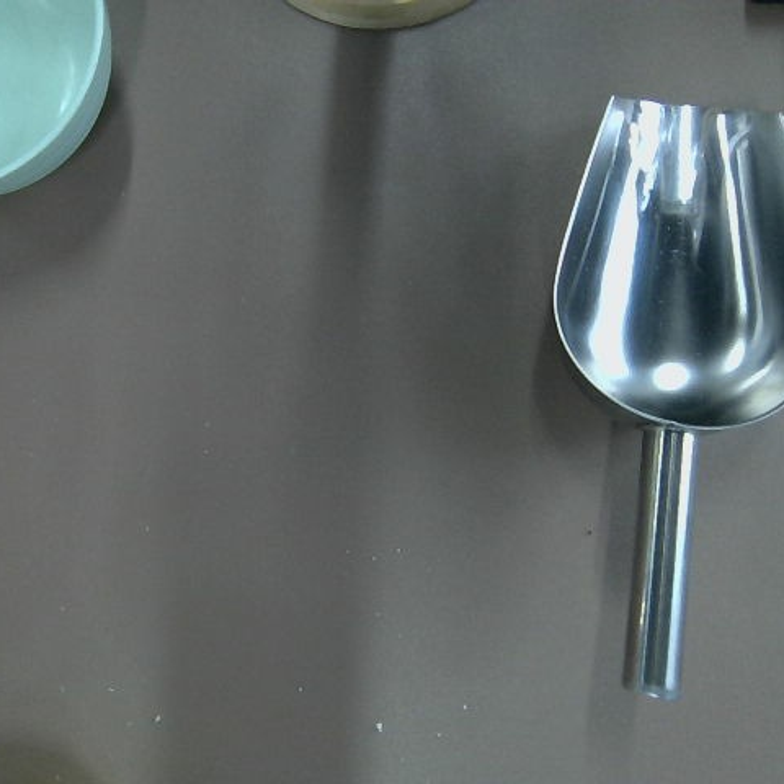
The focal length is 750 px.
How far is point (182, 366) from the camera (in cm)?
34.6
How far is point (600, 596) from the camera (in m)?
0.316
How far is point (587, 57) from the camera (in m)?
0.335
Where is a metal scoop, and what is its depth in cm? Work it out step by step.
Pixel: (688, 273)
Edges: (685, 106), (685, 598)
Size in the image = 598 − 106 = 492 px
True size ≈ 20.2 cm
Depth = focal length × true size / size in the image = 750 × 20.2 / 492 = 30.8 cm
